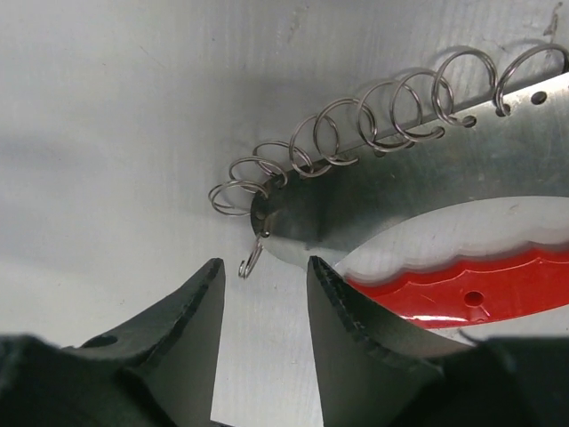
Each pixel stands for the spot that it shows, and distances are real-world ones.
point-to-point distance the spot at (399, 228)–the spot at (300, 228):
41 millimeters
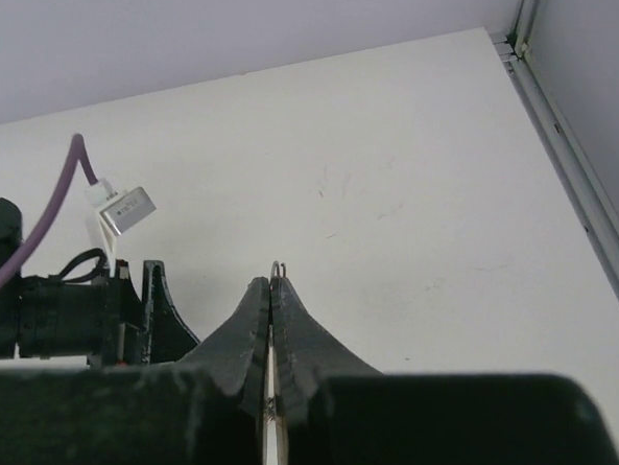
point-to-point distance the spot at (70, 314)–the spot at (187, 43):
544 millimeters
